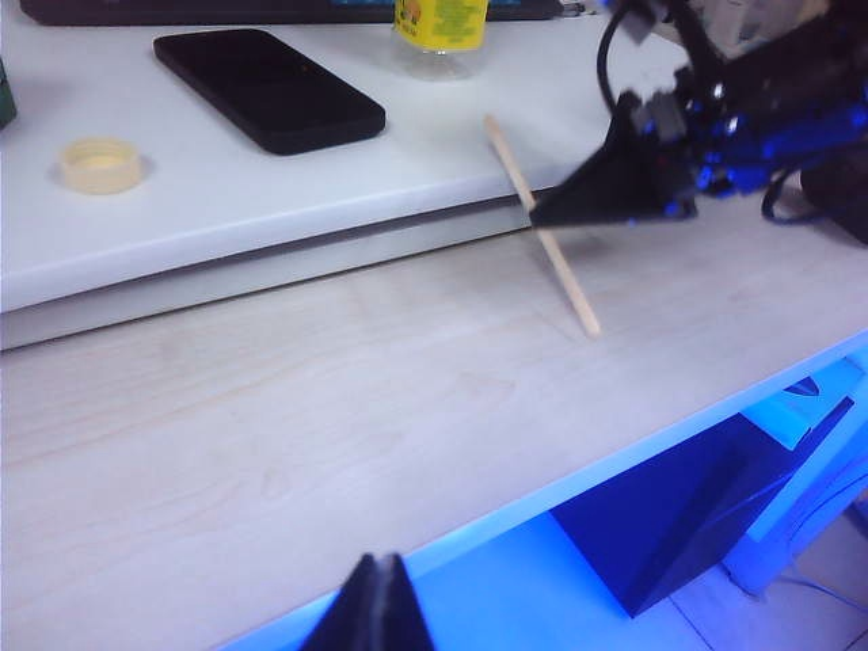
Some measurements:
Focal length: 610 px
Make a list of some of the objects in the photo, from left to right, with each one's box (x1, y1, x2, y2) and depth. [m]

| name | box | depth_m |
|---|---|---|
| beige plastic cap | [60, 137, 141, 194] | 0.287 |
| black smartphone | [153, 28, 385, 155] | 0.362 |
| yellow labelled bottle | [395, 0, 488, 80] | 0.419 |

